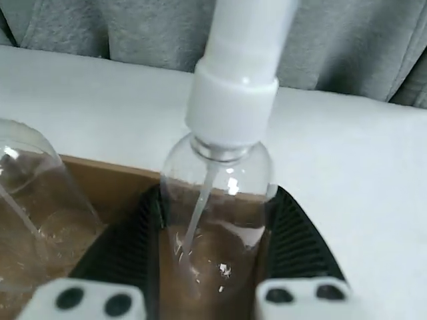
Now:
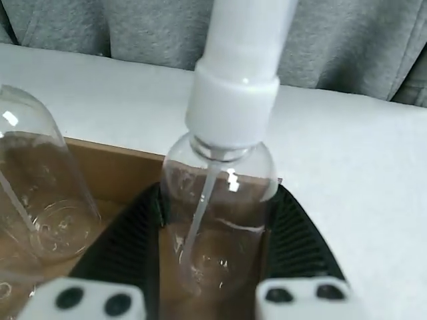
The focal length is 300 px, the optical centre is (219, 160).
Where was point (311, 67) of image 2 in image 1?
[310, 69]
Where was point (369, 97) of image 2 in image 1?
[368, 98]
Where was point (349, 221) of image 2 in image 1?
[342, 229]
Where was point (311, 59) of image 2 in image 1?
[310, 61]
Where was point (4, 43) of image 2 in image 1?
[3, 45]
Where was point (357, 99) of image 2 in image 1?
[356, 101]
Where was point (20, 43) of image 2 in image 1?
[19, 45]
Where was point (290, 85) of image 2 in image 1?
[289, 86]
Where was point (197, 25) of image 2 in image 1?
[194, 30]
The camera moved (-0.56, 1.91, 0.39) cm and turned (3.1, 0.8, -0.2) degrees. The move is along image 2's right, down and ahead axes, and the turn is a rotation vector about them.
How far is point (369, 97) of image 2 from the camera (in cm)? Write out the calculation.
Same point in image 1: (368, 98)
Lens distortion: small
With the camera's turn undone = (368, 98) rotated by (-3.1, -0.8, 0.2) degrees = (362, 116)
Shift in y = 116 − 97 = 19 px
Pixels from centre = 116 − 160 = -44 px
Depth = (focal length × move down − pixels from centre × move ahead) / shift = (300 × 1.91 − (-44) × 0.39) / 19 = (573 − (-17.16)) / 19 = 590.16 / 19 = 31.1 cm
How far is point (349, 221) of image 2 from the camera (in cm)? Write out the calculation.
Same point in image 1: (342, 229)
Lens distortion: small
With the camera's turn undone = (342, 229) rotated by (-3.1, -0.8, 0.2) degrees = (339, 246)
Shift in y = 246 − 221 = 25 px
Pixels from centre = 246 − 160 = 86 px
Depth = (focal length × move down − pixels from centre × move ahead) / shift = (300 × 1.91 − 86 × 0.39) / 25 = (573 − 33.54) / 25 = 539.46 / 25 = 21.6 cm
